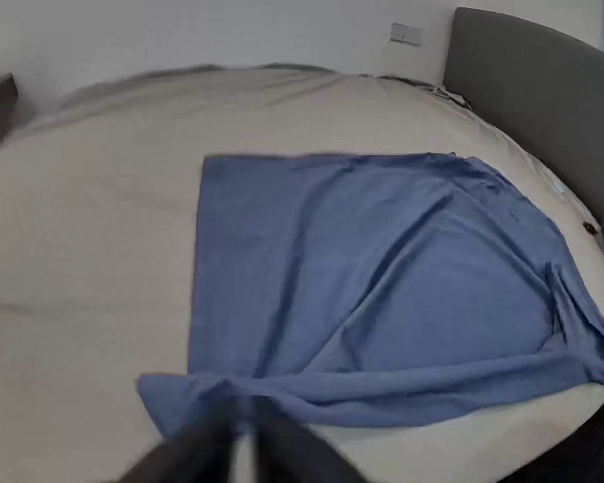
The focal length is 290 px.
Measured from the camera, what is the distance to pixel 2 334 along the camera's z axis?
0.582 feet

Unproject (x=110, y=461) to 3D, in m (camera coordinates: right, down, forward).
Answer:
(-0.135, 0.162, 0.134)

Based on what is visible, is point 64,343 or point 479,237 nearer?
point 64,343

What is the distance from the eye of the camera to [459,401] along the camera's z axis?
20.3 centimetres

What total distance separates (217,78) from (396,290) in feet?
3.380

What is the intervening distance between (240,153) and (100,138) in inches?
14.60

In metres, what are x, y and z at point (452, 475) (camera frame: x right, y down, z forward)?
(0.136, 0.180, 0.164)

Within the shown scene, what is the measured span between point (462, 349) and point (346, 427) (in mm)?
153

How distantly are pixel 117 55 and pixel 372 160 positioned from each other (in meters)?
1.316

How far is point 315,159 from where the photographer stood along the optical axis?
49.4 cm

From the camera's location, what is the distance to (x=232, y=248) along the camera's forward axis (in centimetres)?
31.2

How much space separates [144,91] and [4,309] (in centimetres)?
91.9

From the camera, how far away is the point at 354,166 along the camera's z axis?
1.622 feet

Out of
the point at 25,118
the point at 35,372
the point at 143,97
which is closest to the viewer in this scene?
the point at 35,372

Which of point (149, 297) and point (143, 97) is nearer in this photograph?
point (149, 297)

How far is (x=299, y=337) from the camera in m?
0.242

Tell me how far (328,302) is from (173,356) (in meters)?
0.151

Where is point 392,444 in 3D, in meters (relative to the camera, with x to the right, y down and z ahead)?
(0.079, 0.153, 0.182)

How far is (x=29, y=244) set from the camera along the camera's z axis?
0.276 meters

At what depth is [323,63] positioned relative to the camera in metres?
1.259

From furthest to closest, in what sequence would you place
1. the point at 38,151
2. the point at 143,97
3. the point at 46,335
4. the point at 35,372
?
the point at 143,97 → the point at 38,151 → the point at 46,335 → the point at 35,372

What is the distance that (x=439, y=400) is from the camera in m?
0.203

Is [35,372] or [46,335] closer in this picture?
[35,372]
